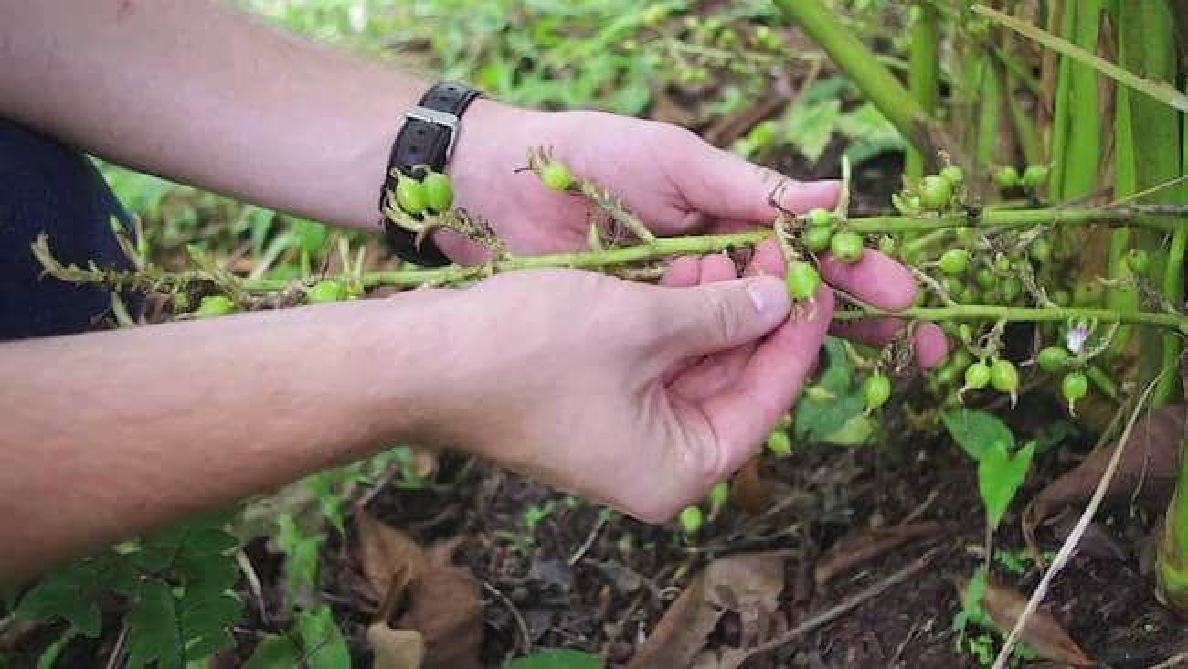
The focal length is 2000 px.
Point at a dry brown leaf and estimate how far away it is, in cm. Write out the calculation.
Pixel: (1132, 470)
Endpoints: (1024, 521), (1183, 437)
Apparent span = sqrt((1183 - 1024)^2 + (521 - 437)^2) = 180 px
True span: about 6.5 cm
Depth = focal length * true span / apparent span = 2000 * 6.5 / 180 = 72.2 cm
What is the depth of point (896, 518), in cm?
81.2
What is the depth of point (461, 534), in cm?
87.6
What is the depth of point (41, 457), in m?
0.595
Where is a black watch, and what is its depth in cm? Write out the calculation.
Pixel: (419, 152)
Endpoints: (401, 258), (443, 83)
Apparent span = sqrt((443 - 401)^2 + (258 - 83)^2) = 180 px
True span: about 7.0 cm
Depth = focal length * true span / apparent span = 2000 * 7.0 / 180 = 77.8 cm
